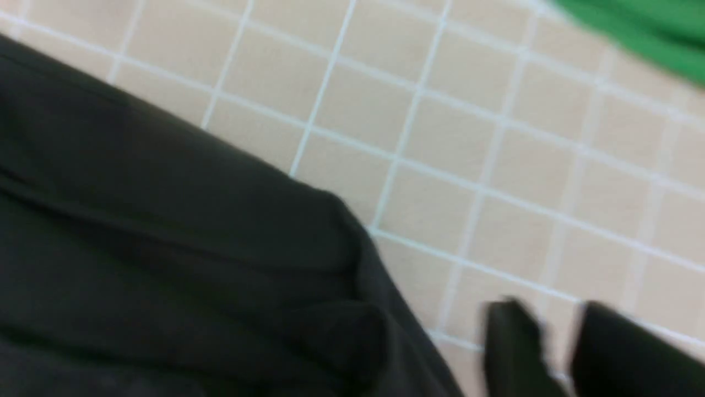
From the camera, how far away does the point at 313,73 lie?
242 millimetres

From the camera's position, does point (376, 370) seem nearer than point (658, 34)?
Yes

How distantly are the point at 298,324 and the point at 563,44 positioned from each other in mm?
198

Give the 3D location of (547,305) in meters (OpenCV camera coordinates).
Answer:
(0.091, 0.048, 0.248)

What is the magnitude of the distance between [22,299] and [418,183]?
0.602 ft

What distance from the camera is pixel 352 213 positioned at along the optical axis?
0.24m

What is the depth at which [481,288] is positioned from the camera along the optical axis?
0.801ft

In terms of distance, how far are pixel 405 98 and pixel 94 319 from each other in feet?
0.57

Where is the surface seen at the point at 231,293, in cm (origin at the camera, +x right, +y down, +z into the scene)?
(-6.0, 3.9, 22.8)

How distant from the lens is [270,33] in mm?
241

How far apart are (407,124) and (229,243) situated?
0.10m

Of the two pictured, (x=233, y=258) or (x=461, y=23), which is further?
(x=461, y=23)

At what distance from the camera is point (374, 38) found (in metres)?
0.25

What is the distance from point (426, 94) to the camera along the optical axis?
0.823ft

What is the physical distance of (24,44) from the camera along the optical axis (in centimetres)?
22.2

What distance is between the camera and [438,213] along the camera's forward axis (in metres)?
0.24

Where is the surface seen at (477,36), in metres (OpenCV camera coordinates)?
(0.059, -0.088, 0.258)

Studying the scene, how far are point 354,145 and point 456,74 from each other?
0.213 ft

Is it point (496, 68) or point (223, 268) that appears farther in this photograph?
point (496, 68)

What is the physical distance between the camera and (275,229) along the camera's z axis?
0.768ft

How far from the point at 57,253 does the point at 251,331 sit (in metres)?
0.09
